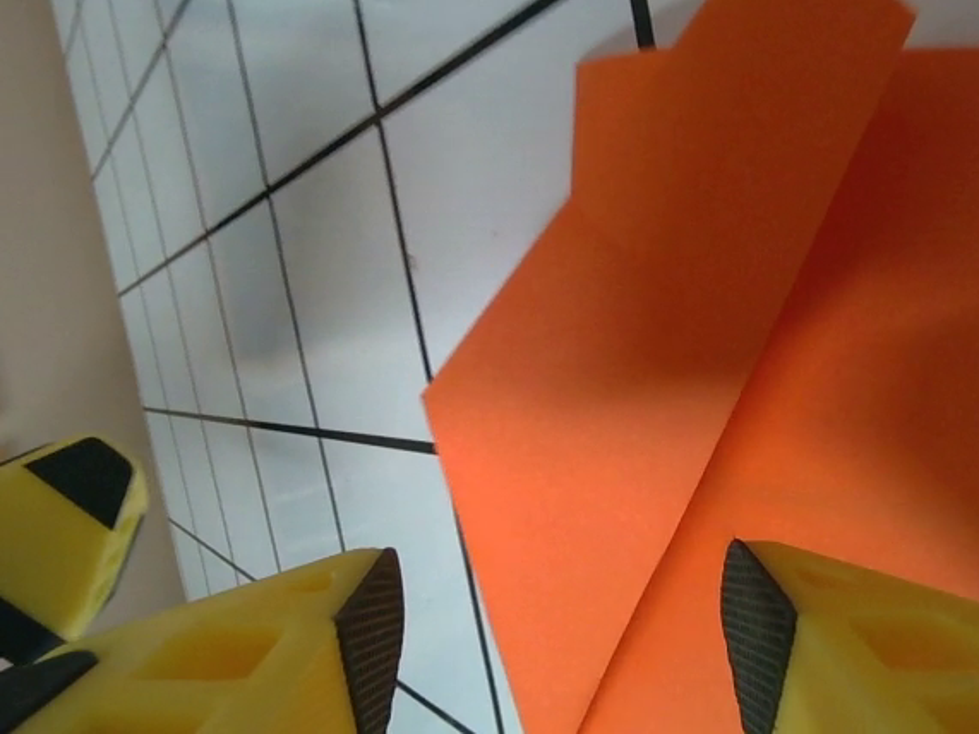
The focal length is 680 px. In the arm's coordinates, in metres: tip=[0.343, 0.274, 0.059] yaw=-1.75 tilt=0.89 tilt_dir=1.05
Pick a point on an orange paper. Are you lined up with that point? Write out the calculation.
Orange paper: at (580, 407)
Going straight down, the gripper lands at: (751, 486)
Gap right in the picture ≈ -0.021 m
Gap up in the picture ≈ 0.015 m
Picture right, in the arm's axes = (cos(yaw), sin(yaw)) = (cos(-1.75), sin(-1.75)) = (-0.178, -0.984)
Picture up, in the arm's axes = (-sin(yaw), cos(yaw)) = (0.984, -0.178)
Move = gap right * picture right + gap up * picture up = -0.021 * (-0.178, -0.984) + 0.015 * (0.984, -0.178) = (0.018, 0.018) m
Target = tip + move = (0.343, 0.274) + (0.018, 0.018) = (0.361, 0.292) m
Length of the move = sqrt(0.018^2 + 0.018^2) = 0.025 m
Lined up (within 0.02 m)? 0.025 >= 0.02, so no
